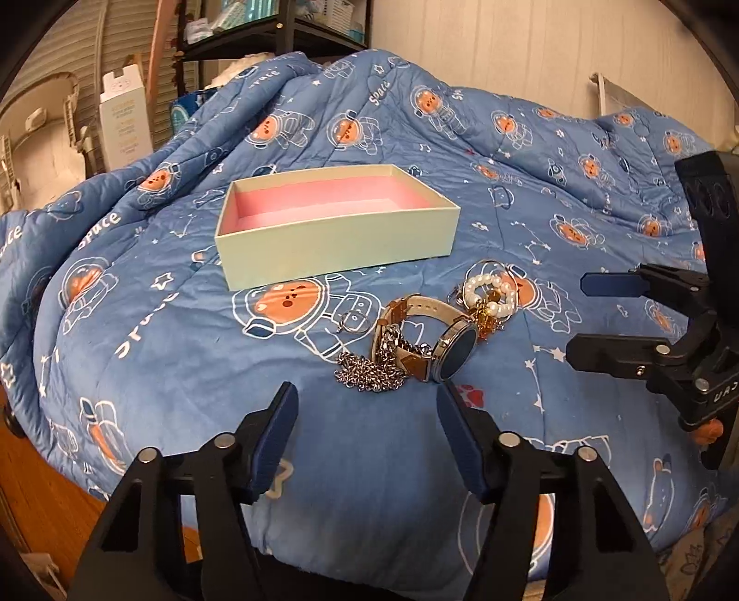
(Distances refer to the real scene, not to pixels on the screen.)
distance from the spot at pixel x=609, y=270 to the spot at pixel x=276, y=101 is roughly sixty-four centimetres
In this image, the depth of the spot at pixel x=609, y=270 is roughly twenty-eight centimetres.
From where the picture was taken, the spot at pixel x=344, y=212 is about thirty-two centimetres away.
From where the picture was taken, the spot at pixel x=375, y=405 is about fourteen centimetres away.
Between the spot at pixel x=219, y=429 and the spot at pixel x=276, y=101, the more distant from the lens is the spot at pixel x=276, y=101.
